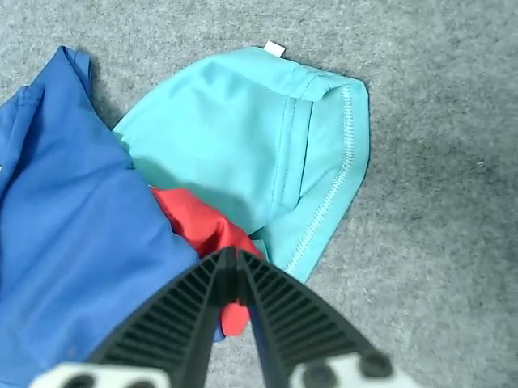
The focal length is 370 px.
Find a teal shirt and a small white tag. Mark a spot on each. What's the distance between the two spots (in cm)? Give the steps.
Teal shirt: pixel (254, 129), depth ~ 22.3 cm
Small white tag: pixel (272, 48), depth ~ 22.5 cm
Difference in the image plane ~ 5.1 cm
Depth difference = 22.5 - 22.3 = 0.2 cm
Total distance = sqrt(difference in the image plane**2 + depth difference**2) = sqrt(5.1**2 + 0.2**2) = 5.1 cm
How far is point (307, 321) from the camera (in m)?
0.093
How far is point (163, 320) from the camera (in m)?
0.095
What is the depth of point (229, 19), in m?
0.233
